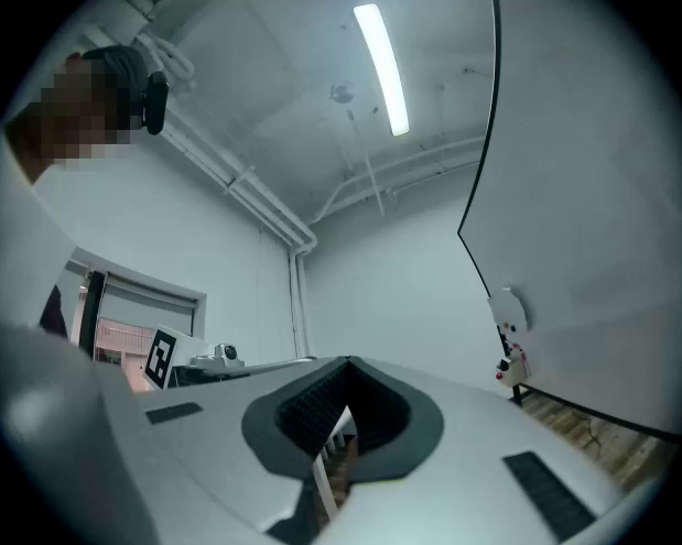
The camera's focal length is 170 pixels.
Which lies at the greater depth: the point at (463, 206) or the point at (465, 368)?
The point at (463, 206).
How much distance separates the camera from the point at (291, 297)?
About 2.11 metres.
Could you tell me how far apart the point at (390, 300) and the point at (251, 170) really are?
About 2.02 metres.
Give me the range from the camera to the point at (390, 300).
About 1.98 metres.
